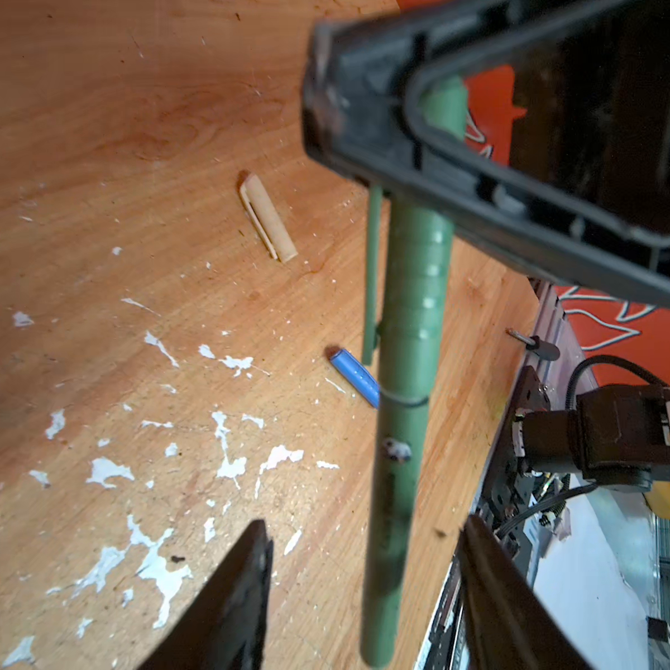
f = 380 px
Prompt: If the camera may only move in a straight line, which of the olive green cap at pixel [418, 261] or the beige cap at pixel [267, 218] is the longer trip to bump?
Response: the beige cap

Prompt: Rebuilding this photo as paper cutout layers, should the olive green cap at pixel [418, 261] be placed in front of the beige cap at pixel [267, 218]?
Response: yes

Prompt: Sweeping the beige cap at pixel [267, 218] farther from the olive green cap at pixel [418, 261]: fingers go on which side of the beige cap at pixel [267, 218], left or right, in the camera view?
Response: right

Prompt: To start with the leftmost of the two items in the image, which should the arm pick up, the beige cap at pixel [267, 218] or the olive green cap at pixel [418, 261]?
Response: the beige cap

